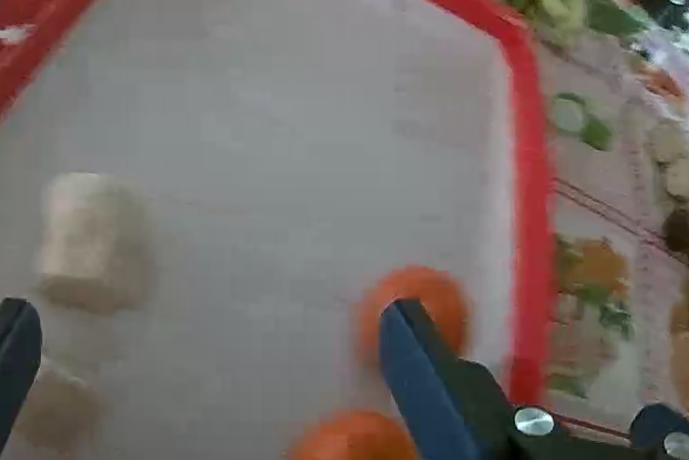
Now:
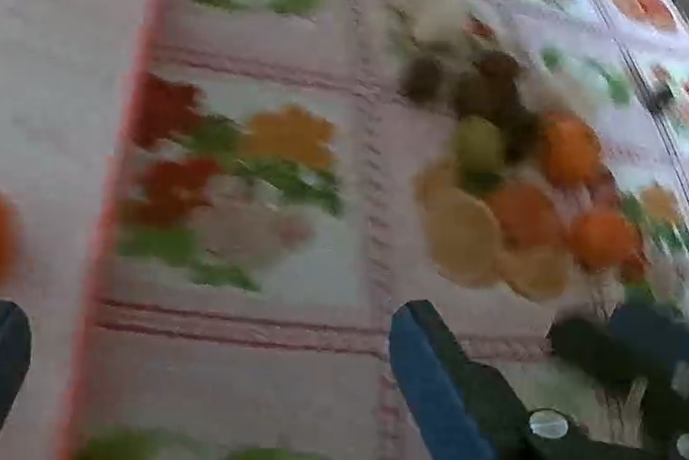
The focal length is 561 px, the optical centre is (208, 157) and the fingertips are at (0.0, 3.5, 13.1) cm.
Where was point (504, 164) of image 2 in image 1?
out of view
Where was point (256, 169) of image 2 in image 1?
[584, 292]
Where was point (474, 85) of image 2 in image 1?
out of view
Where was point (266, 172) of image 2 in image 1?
[589, 296]
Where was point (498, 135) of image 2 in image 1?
out of view
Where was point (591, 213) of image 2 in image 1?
out of view
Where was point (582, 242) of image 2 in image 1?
out of view
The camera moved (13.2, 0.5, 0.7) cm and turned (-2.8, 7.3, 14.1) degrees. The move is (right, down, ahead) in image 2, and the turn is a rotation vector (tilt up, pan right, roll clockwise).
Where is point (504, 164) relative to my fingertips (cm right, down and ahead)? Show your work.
Same point in image 1: out of view, so can't triangulate
Estimated depth ≈ 25.1 cm
Right of the camera ≈ 14.7 cm
Down from the camera ≈ 0.4 cm
From the fingertips = (right, down, depth) - fingertips = (14.7, 0.4, 25.1) - (0.0, 3.5, 13.1) = (14.7, -3.1, 12.0) cm
If I closed now, would that point be between the fingertips? no
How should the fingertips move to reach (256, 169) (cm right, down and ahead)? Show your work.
Same point in image 1: (584, 292)
Lens distortion: too large to triangulate
Estimated depth ≈ 22.3 cm
Right of the camera = (x - centre x) × depth / focal length = (256 - 208) × 22.3 / 561 = 1.9 cm
Down from the camera = (y - centre y) × depth / focal length = (169 - 157) × 22.3 / 561 = 0.5 cm
From the fingertips = (right, down, depth) - fingertips = (1.9, 0.5, 22.3) - (0.0, 3.5, 13.1) = (1.9, -3.0, 9.2) cm
If I closed now, would that point be between the fingertips? no
